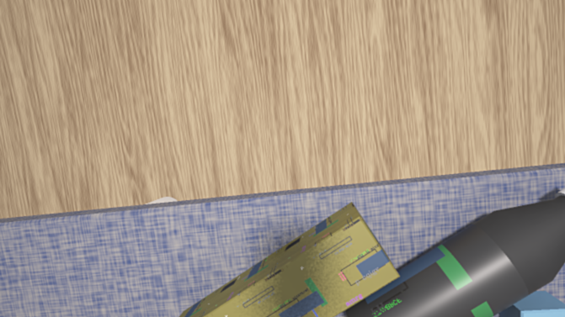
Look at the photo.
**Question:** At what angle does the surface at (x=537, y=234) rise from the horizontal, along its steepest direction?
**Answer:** 35 degrees

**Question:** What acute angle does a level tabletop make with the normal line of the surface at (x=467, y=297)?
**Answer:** 82 degrees

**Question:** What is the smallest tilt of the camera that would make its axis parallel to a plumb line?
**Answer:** 6 degrees

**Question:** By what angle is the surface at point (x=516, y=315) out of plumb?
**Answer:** 1 degree

